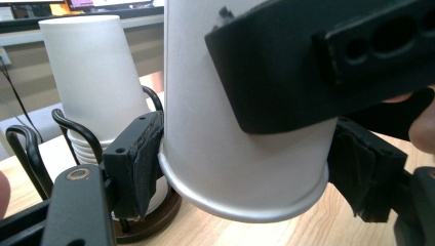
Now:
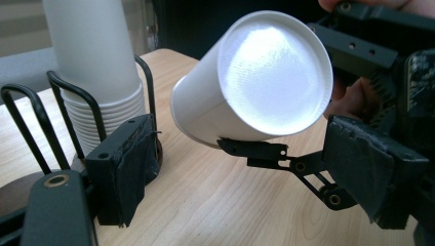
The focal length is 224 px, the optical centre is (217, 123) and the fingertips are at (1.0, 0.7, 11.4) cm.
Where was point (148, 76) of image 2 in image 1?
[157, 106]
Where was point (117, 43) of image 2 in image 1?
[119, 74]
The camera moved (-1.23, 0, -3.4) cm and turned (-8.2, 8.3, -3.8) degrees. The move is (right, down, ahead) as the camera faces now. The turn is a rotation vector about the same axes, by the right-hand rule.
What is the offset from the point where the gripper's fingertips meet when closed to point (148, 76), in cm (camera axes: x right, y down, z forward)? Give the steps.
Same point in image 1: (157, 106)
Lens distortion: small
Without the rotation = (157, 106) rotated by (8.2, -8.3, 3.8) degrees = (121, 66)
Disparity in x = 121 - 148 = -27 px
Pixels from centre = 121 - 217 = -96 px
Depth = (focal length × move right - pixels from centre × move ahead) / disparity = (224 × (-1.23) - (-96) × (-3.4)) / (-27) = (-275.52 - 326.4) / (-27) = -601.92 / (-27) = 22.3 cm
Right of the camera = (x - centre x) × depth / focal length = (148 - 217) × 22.3 / 224 = -6.9 cm
Down from the camera = (y - centre y) × depth / focal length = (76 - 123) × 22.3 / 224 = -4.7 cm
From the fingertips = (right, down, depth) - fingertips = (-6.9, -4.7, 22.3) - (1.0, 0.7, 11.4) = (-7.9, -5.4, 10.9) cm
Would closing now pinch that exact spot? no
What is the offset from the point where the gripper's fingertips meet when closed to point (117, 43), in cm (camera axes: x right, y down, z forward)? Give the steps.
Same point in image 1: (119, 74)
Lens distortion: small
Without the rotation = (119, 74) rotated by (8.2, -8.3, 3.8) degrees = (77, 25)
Disparity in x = 77 - 117 = -40 px
Pixels from centre = 77 - 217 = -140 px
Depth = (focal length × move right - pixels from centre × move ahead) / disparity = (224 × (-1.23) - (-140) × (-3.4)) / (-40) = (-275.52 - 476) / (-40) = -751.52 / (-40) = 18.8 cm
Right of the camera = (x - centre x) × depth / focal length = (117 - 217) × 18.8 / 224 = -8.4 cm
Down from the camera = (y - centre y) × depth / focal length = (43 - 123) × 18.8 / 224 = -6.7 cm
From the fingertips = (right, down, depth) - fingertips = (-8.4, -6.7, 18.8) - (1.0, 0.7, 11.4) = (-9.4, -7.4, 7.4) cm
Would closing now pinch that exact spot? no
